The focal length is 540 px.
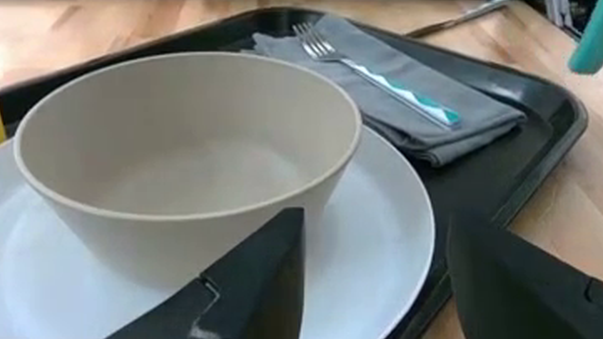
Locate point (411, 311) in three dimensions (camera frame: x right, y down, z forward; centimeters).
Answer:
(5.1, 6.5, 24.9)

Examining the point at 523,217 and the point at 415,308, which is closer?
the point at 415,308

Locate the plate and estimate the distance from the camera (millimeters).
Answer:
(358, 232), 303 millimeters

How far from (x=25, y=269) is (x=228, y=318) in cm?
24.9

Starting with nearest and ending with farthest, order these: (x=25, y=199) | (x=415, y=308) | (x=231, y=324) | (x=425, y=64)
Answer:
(x=231, y=324) → (x=415, y=308) → (x=25, y=199) → (x=425, y=64)

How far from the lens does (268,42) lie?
1.762 ft

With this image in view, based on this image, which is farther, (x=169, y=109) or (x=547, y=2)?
(x=547, y=2)

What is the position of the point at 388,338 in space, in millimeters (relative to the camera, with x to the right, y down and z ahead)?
(38, 72, 236)

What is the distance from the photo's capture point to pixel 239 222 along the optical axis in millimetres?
220

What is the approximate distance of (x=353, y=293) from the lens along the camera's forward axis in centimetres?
26.8

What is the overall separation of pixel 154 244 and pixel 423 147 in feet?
0.690

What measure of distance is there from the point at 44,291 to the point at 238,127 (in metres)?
0.145

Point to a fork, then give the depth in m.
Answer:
(380, 77), 0.465 m

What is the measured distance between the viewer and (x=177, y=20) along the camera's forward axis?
24.31 inches

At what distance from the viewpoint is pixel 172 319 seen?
0.211 feet

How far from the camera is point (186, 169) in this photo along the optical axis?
0.347 metres

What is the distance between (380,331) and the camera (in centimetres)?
22.9

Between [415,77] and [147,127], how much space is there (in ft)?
0.792

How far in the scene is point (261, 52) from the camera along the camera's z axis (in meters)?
0.520
